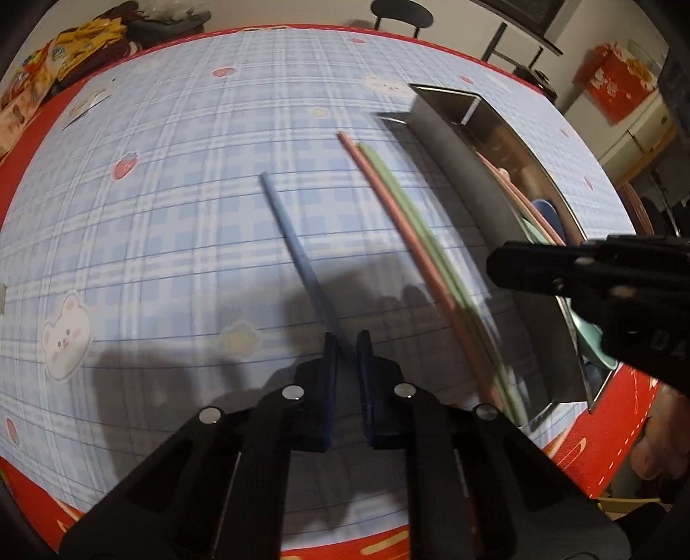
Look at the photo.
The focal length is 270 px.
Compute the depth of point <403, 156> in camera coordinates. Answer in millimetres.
approximately 193 mm

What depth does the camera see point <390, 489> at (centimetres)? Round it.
approximately 11 cm

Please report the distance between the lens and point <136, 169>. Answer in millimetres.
approximately 148 mm

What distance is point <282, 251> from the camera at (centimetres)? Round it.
approximately 15 cm

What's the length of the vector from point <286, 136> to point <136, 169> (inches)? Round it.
approximately 5 in

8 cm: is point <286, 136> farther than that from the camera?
yes

